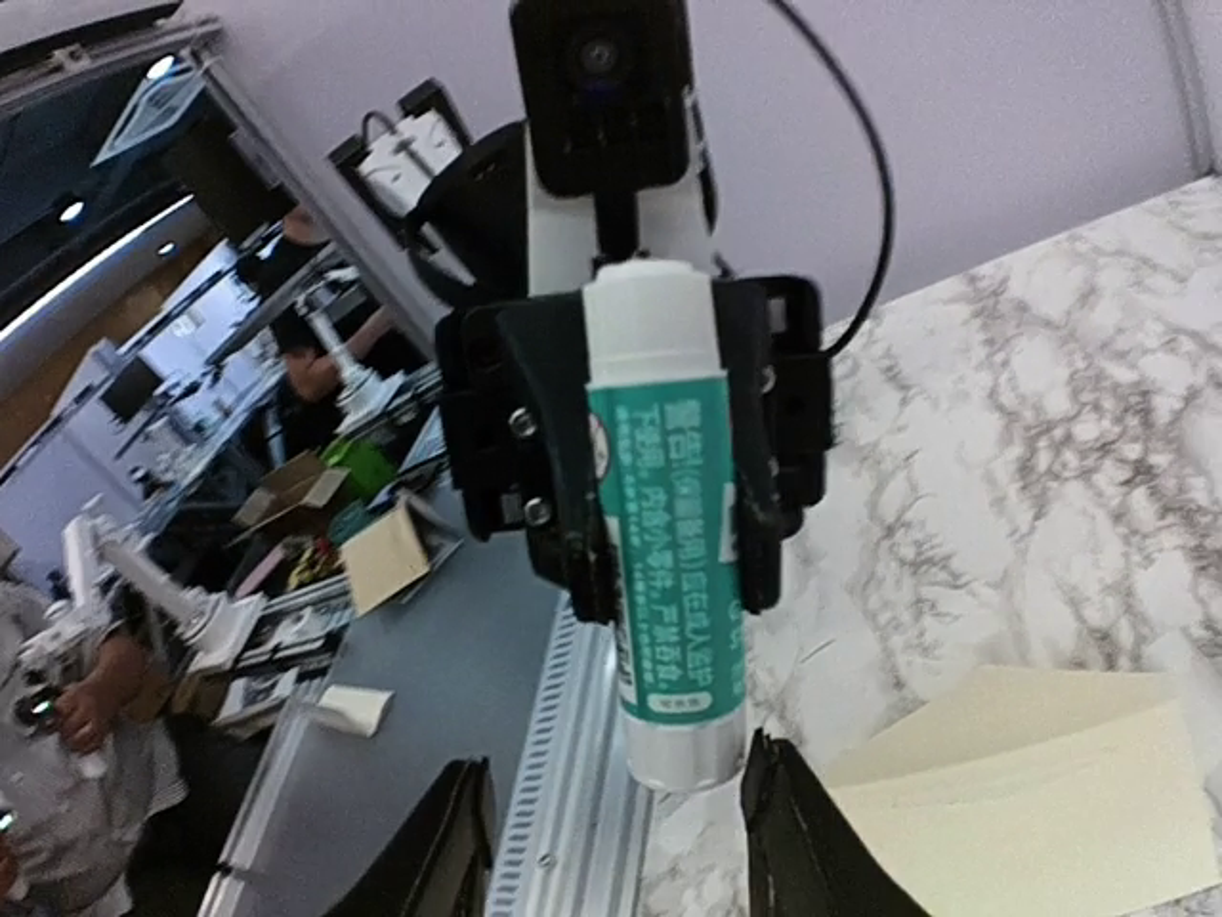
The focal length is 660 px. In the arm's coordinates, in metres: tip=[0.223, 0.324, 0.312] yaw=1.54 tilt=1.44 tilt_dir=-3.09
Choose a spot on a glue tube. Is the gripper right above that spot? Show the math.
Glue tube: at (659, 392)
Spot straight below the gripper: below the picture
Offset right in the picture ≈ 0.034 m
Offset up in the picture ≈ 0.026 m
Picture right, in the arm's axes = (cos(yaw), sin(yaw)) = (cos(1.54), sin(1.54)) = (0.031, 1.000)
Picture up, in the arm's axes = (-sin(yaw), cos(yaw)) = (-1.000, 0.031)
Move = offset right × picture right + offset up × picture up = 0.034 × (0.031, 1.000) + 0.026 × (-1.000, 0.031) = (-0.025, 0.035) m
New position = tip + move = (0.223, 0.324) + (-0.025, 0.035) = (0.198, 0.359) m
Distance to move = √((-0.025)² + 0.035²) = 0.043 m
Lined up (within 0.02 m)? 0.043 ≥ 0.02, so no
